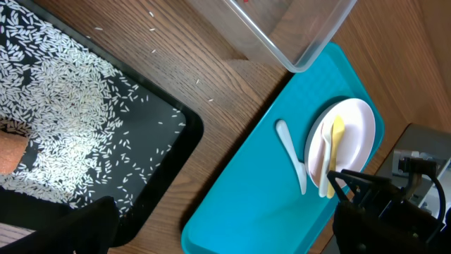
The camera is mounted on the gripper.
Question: How far is the small white bowl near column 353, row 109 from where the fingertips are? [centimeters] Reply in plain English.
Answer: Straight-line range from the fingertips to the small white bowl: 42cm.

Question: gripper-frame offset to the black tray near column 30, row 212? [centimeters] Answer in a sentence.
Answer: For the jaws to reach the black tray, they need to travel 20cm left, 11cm down and 10cm forward.

